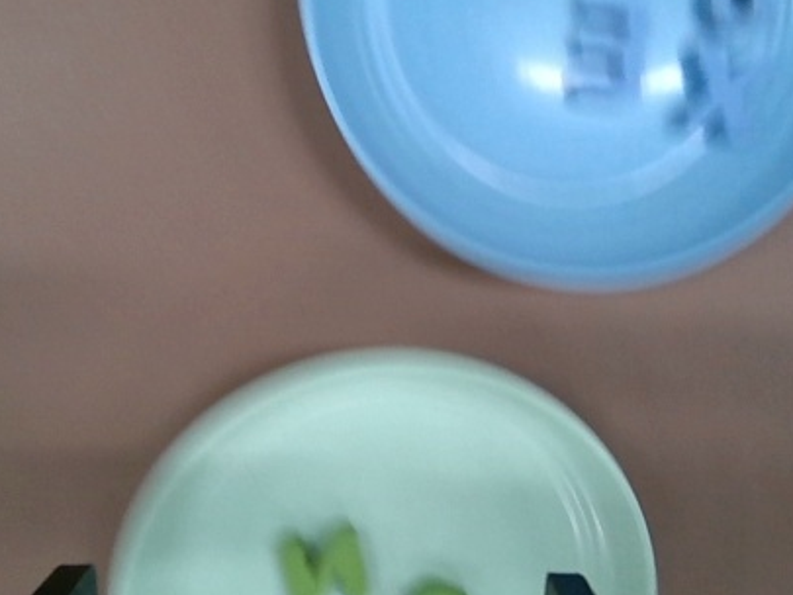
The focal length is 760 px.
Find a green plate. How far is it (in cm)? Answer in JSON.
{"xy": [466, 480], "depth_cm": 28.8}
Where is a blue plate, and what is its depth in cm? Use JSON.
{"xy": [596, 57], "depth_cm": 26.4}
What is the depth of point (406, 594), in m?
0.29
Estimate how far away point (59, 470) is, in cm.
28.1
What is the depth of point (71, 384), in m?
0.28
